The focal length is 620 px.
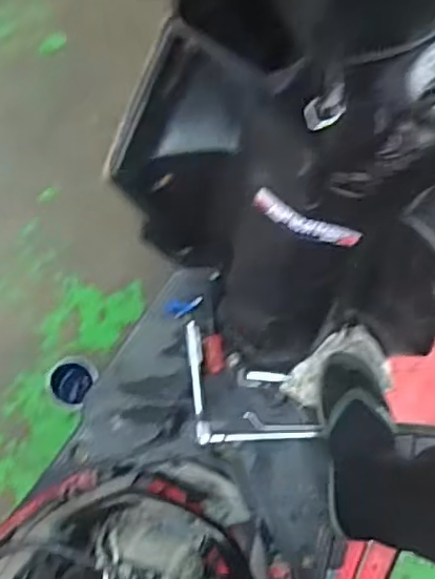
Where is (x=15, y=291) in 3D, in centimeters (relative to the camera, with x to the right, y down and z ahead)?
(-45.2, 1.3, 137.3)

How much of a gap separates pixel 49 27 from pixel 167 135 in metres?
1.227

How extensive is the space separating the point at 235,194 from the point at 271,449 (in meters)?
0.367

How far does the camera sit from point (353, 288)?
0.827 m

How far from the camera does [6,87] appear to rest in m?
1.627

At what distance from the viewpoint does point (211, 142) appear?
0.670 meters

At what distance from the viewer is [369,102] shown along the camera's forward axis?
1.611ft

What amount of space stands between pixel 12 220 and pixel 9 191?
7.0 centimetres

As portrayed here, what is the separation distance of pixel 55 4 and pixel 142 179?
49.59 inches

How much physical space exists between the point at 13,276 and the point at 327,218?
0.924 metres

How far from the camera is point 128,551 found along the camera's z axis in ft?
2.238

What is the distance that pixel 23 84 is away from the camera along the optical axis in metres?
1.652

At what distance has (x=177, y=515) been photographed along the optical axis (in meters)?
0.624

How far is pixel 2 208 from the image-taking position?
5.140 ft

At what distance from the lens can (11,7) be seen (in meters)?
1.691

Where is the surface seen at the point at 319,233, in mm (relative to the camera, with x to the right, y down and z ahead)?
(106, -52, 668)

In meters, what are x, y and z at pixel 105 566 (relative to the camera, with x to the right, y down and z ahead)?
(-0.127, 0.316, 0.653)

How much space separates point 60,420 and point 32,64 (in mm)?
921
